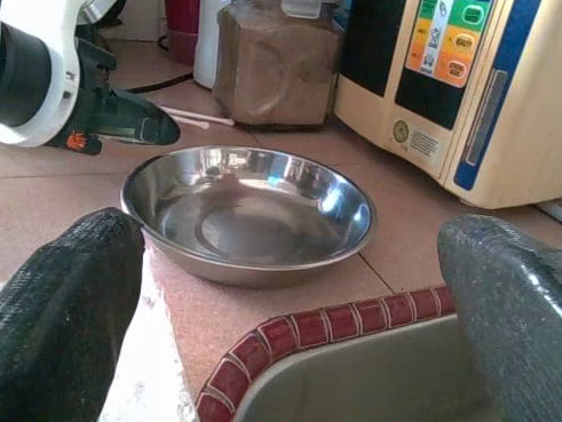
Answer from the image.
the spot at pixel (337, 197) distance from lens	33.3 cm
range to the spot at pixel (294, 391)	25.1 cm
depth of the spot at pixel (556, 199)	42.5 cm
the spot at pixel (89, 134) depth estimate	27.1 cm
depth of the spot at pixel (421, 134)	38.6 cm
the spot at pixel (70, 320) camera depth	6.4 cm
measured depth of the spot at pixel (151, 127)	30.1 cm
